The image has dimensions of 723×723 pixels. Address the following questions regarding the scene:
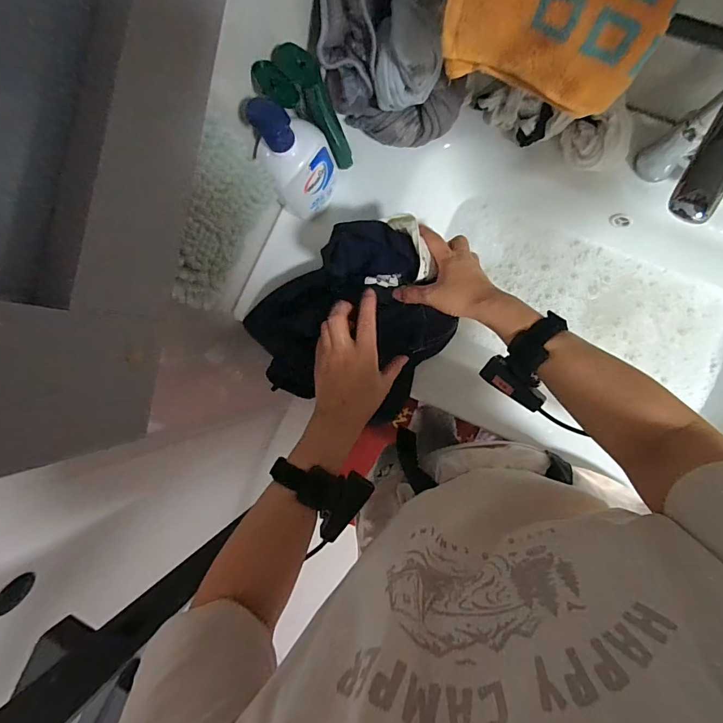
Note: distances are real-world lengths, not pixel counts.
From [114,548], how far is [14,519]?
0.172 m

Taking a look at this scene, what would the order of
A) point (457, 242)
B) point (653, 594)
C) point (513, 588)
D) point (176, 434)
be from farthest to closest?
point (176, 434) > point (457, 242) > point (513, 588) > point (653, 594)

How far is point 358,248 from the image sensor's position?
483 millimetres

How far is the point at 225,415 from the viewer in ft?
2.406

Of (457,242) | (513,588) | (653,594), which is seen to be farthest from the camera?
(457,242)

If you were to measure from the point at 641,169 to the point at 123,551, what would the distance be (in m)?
0.838

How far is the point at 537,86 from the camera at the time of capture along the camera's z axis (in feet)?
1.074

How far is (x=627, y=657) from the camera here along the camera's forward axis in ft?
0.636

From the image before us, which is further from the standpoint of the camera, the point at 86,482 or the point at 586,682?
the point at 86,482

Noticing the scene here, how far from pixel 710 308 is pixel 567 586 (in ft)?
1.802

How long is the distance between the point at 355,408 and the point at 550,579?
25.1cm

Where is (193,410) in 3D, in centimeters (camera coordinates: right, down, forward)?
(-25.7, 7.0, 67.3)

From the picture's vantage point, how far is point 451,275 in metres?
0.440

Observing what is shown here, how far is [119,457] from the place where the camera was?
1.837ft

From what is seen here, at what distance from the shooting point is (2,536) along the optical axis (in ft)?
1.382

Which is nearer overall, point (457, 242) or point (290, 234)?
point (457, 242)

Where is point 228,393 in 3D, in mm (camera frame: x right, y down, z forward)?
(-223, 49, 731)

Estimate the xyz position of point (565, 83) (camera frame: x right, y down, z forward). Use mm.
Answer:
(174, -237, 311)

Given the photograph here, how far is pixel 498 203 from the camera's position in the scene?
58.9cm

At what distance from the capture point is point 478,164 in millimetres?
570

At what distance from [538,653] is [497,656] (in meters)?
0.020

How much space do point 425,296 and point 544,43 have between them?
0.254 m

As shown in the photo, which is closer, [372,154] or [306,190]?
[306,190]
